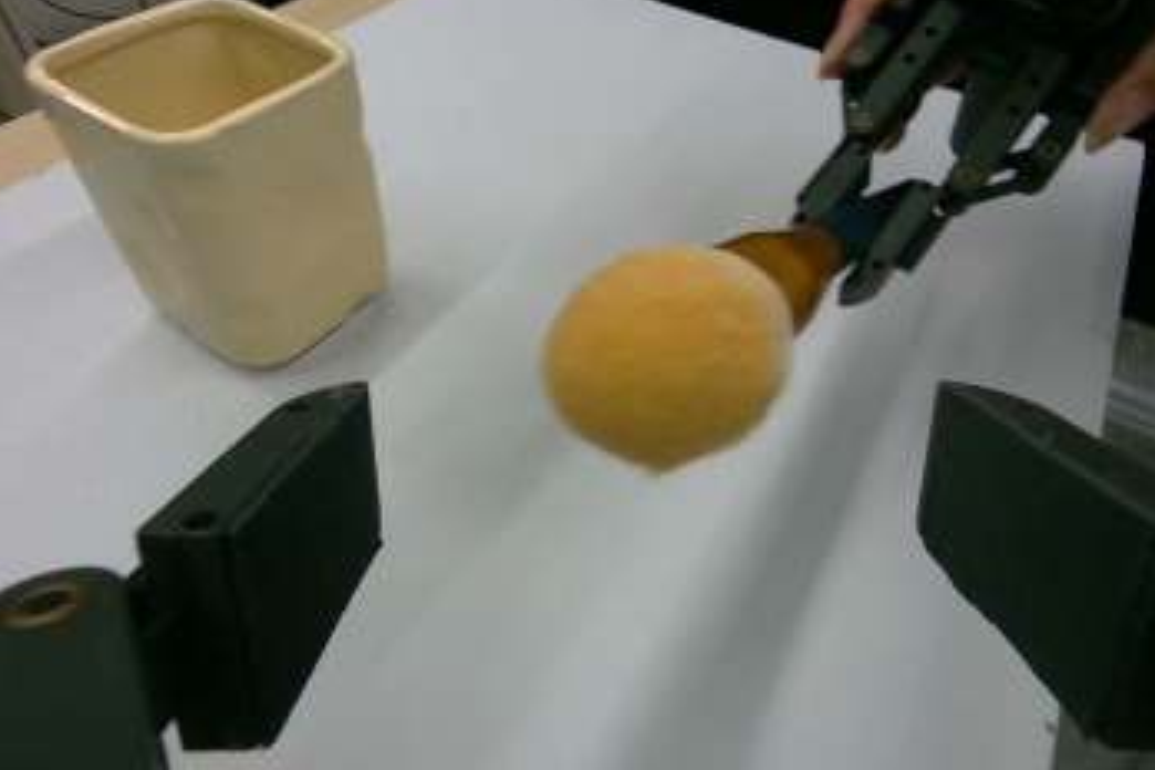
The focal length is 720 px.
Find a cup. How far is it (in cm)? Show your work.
Location: (197, 97)
Opposite edges: (114, 234), (360, 97)
Size in the image = √((360 − 114)² + (234 − 97)²) = 282 px
Physical size ≈ 10.2 cm
Distance from the camera = focal length × physical size / size in the image = 720 × 10.2 / 282 = 26.0 cm
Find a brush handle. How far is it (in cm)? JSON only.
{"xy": [798, 253], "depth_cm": 17.3}
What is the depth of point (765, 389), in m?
0.15
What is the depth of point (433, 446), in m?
0.28
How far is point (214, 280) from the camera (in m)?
0.25
